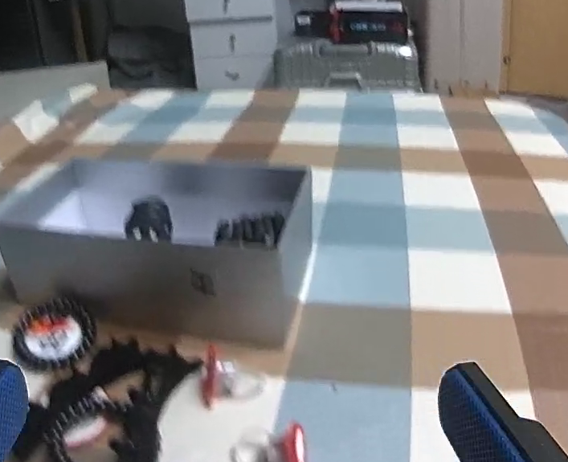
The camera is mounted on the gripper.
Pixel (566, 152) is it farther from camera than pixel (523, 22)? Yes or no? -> no
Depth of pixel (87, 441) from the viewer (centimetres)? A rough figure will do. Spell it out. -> twenty-one centimetres
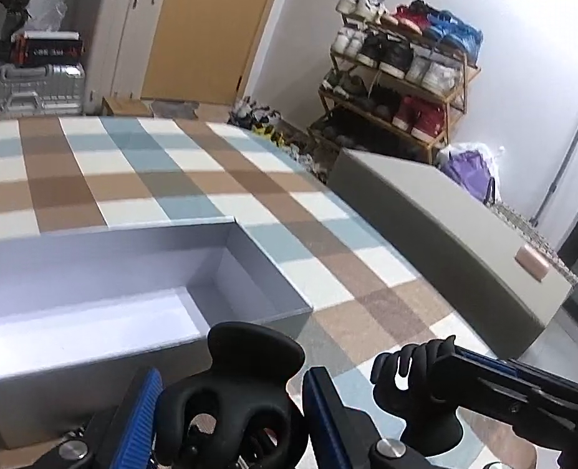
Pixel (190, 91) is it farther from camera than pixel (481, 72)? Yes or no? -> yes
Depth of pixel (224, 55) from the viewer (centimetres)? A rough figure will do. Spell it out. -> two hundred thirty centimetres
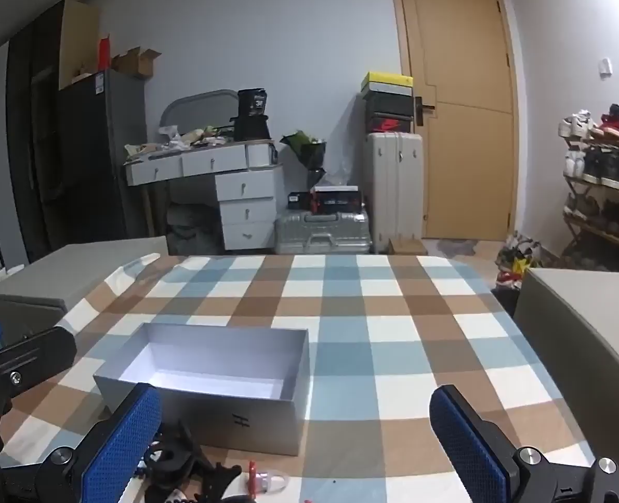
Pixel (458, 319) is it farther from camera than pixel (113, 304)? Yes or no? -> no
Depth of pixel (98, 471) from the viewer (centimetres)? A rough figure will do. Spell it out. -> five centimetres
